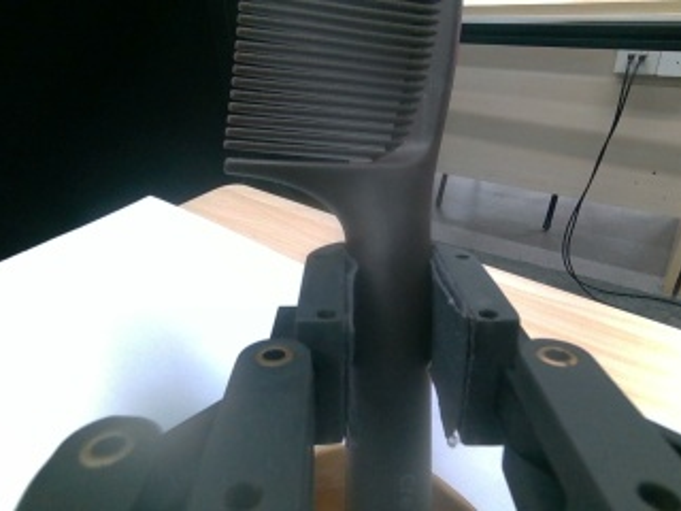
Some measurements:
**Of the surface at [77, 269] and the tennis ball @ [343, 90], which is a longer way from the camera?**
Tennis ball not found.

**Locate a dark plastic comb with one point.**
[364, 160]

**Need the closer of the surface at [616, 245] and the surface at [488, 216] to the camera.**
The surface at [616, 245].

